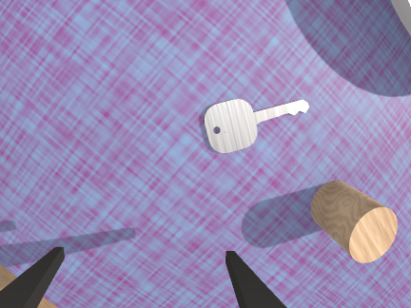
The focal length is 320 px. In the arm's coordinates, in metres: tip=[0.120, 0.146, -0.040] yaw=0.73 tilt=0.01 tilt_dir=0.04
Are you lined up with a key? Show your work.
Key: at (241, 122)
Where the gripper would land: (148, 214)
Gap right in the image ≈ 0.051 m
Gap up in the image ≈ 0.054 m
Image right, in the arm's axes = (cos(yaw), sin(yaw)) = (cos(0.73), sin(0.73)) = (0.745, 0.667)
Image up, in the arm's axes = (-sin(yaw), cos(yaw)) = (-0.667, 0.745)
Move = gap right × image right + gap up × image up = 0.051 × (0.745, 0.667) + 0.054 × (-0.667, 0.745) = (0.002, 0.074) m
Target = tip + move = (0.120, 0.146) + (0.002, 0.074) = (0.122, 0.220) m
Length of the move = √(0.002² + 0.074²) = 0.074 m
Lined up (within 0.02 m)? 0.074 ≥ 0.02, so no
